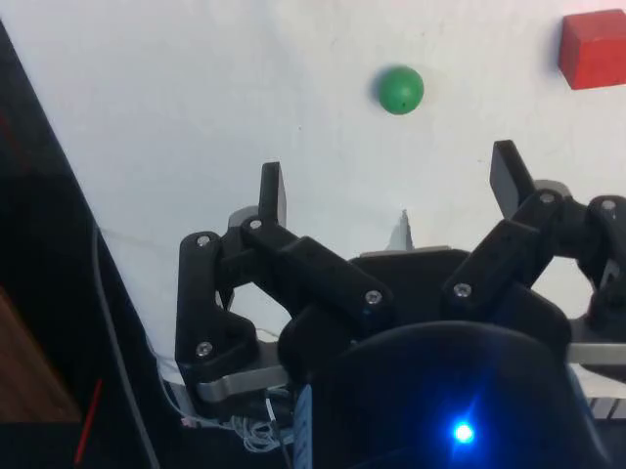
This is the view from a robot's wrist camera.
- Which is more close to camera, the green ball seen at (400, 90) or point (25, 450)?
- the green ball seen at (400, 90)
- What's the distance from my viewpoint to the red cube seen at (595, 51) in cm? Roughly is fine.
- 51 cm
- Report the depth value at point (65, 358). Answer in cm. Roughly is fine.
- 122 cm
- Check which of point (474, 145) and point (164, 231) is farther from the camera.
- point (164, 231)
- At what distance from the camera does point (97, 405) appear in cm? Roughly is fine.
- 118 cm
- What depth does the camera see point (542, 109) at in cm? Roughly is fine.
- 60 cm
